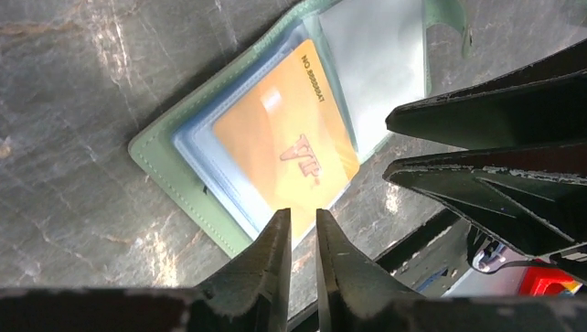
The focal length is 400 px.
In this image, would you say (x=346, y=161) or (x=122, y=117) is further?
(x=346, y=161)

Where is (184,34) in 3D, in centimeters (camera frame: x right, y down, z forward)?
(-3.7, -4.4, 13.5)

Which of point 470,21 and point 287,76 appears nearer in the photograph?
point 287,76

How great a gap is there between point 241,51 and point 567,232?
15.1cm

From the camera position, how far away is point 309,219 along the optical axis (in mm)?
204

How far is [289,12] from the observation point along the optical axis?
0.513 ft

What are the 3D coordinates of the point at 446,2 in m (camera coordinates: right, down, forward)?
(0.091, -0.097, 0.230)

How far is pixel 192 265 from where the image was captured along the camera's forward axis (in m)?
0.180

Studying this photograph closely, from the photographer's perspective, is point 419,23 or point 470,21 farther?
point 470,21

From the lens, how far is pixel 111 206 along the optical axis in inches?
5.61

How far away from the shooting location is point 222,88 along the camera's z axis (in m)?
0.146

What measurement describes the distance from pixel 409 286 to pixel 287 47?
303mm

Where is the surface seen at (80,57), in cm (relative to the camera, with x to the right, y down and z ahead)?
(-6.2, -3.2, 11.7)

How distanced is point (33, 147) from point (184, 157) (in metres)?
0.046

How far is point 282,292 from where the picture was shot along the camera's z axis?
2.91 inches

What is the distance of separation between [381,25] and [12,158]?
0.156m

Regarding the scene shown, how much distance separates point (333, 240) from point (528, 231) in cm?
11.6

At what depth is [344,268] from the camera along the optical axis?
0.088 meters

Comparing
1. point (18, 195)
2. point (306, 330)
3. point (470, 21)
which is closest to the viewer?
point (18, 195)

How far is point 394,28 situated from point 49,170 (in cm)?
16.1

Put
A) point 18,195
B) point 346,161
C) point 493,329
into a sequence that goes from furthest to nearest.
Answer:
point 346,161, point 18,195, point 493,329

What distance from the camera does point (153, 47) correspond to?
130 mm

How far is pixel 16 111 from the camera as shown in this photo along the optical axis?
0.369 feet
